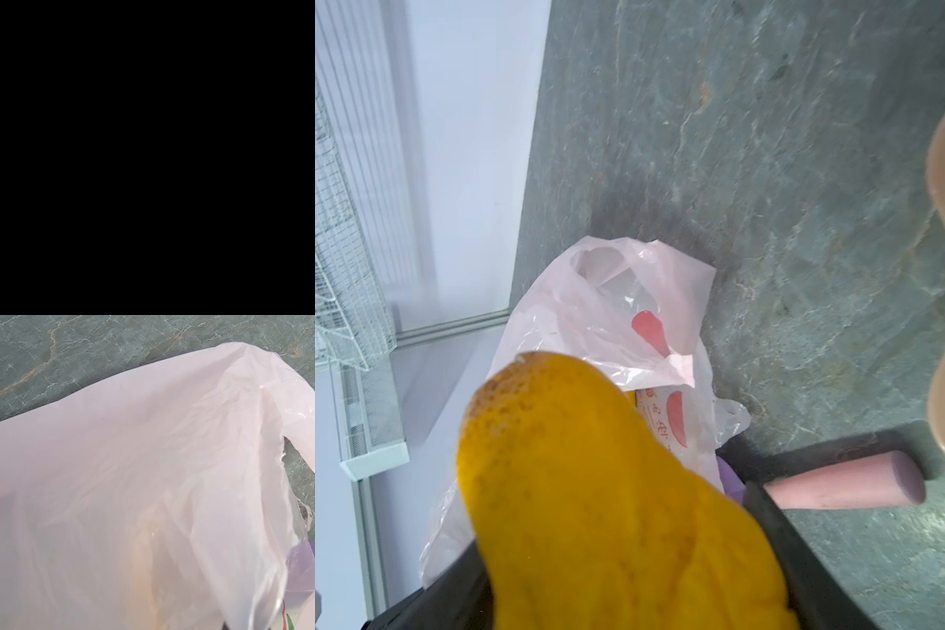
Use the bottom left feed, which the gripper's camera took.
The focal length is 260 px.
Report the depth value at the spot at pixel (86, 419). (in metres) 0.359 metres
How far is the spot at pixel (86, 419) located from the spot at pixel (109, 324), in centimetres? 14.0 centimetres
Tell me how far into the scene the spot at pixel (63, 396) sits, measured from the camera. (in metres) 0.377 metres
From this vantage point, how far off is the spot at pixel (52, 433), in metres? 0.362 metres
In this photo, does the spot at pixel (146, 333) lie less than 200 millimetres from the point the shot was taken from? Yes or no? no
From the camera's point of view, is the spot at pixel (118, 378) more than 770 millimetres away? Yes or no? no
